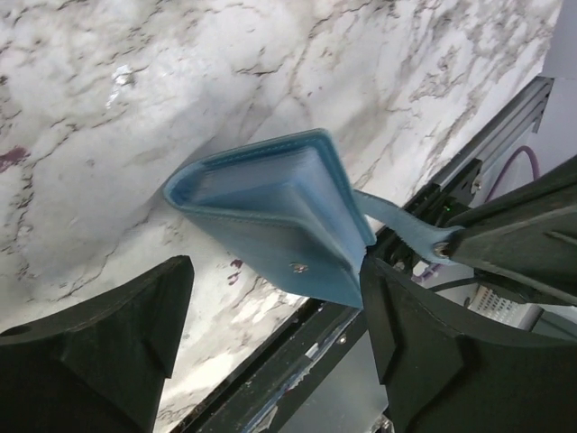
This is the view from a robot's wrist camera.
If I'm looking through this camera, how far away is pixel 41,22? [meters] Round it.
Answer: Depth: 0.11 meters.
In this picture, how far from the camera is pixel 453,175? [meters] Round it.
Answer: The camera is 0.42 meters from pixel 453,175.
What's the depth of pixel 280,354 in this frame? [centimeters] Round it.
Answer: Roughly 31 centimeters from the viewpoint.
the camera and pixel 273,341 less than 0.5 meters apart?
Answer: Yep.
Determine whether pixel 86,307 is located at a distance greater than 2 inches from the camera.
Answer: Yep.
